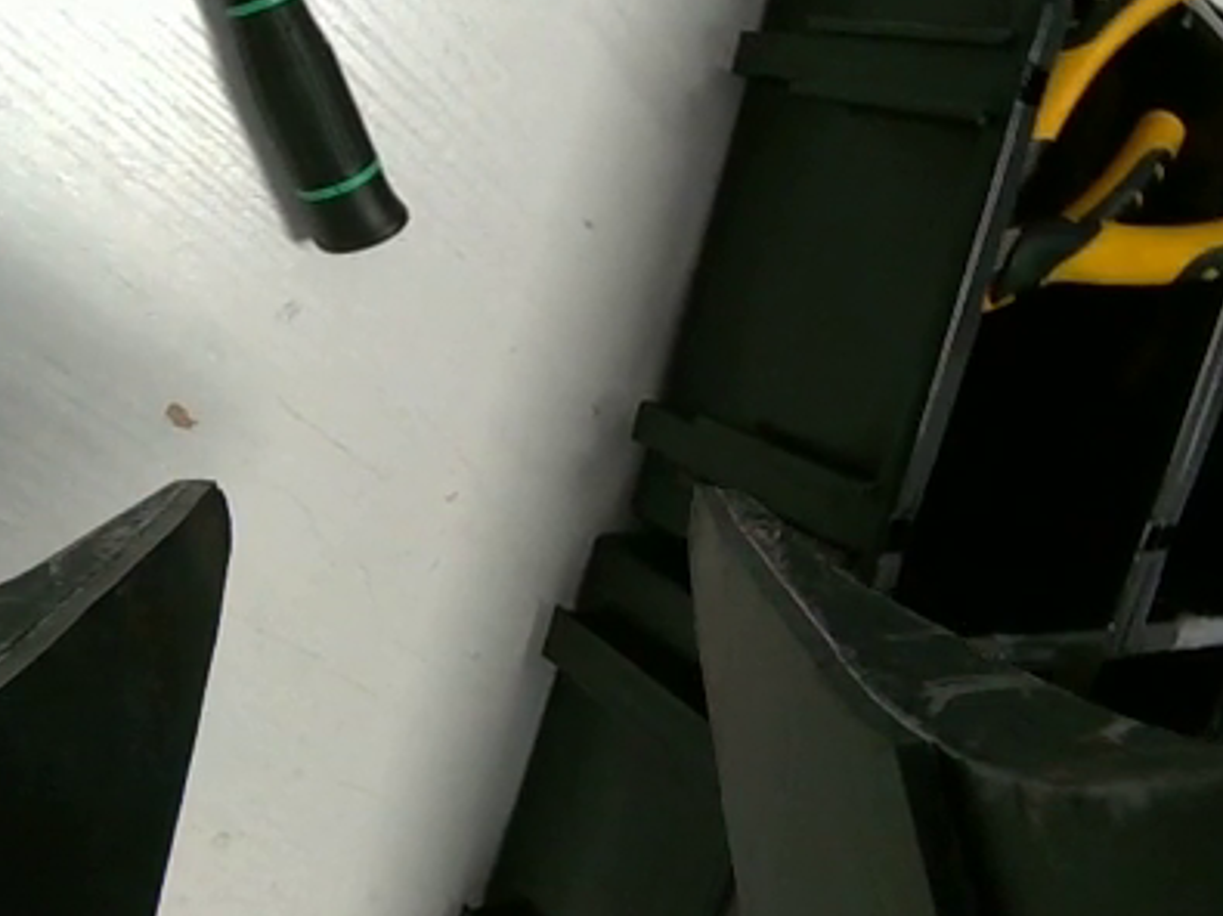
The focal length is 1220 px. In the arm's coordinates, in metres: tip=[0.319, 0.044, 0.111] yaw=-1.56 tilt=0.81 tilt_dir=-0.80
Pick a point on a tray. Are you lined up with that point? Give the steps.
Tray: pixel (831, 242)
Where the gripper would land if lowered vertically: (151, 317)
Error right in the image ≈ 0.131 m
Error up in the image ≈ 0.005 m
Image right, in the arm's axes = (cos(yaw), sin(yaw)) = (cos(-1.56), sin(-1.56)) = (0.011, -1.000)
Image up, in the arm's axes = (-sin(yaw), cos(yaw)) = (1.000, 0.011)
Move = error right × image right + error up × image up = 0.131 × (0.011, -1.000) + 0.005 × (1.000, 0.011) = (0.006, -0.131) m
Goal = tip + move = (0.319, 0.044) + (0.006, -0.131) = (0.325, -0.087) m
Distance to move = √(0.006² + (-0.131)²) = 0.131 m
Lined up (within 0.02 m)? 0.131 ≥ 0.02, so no
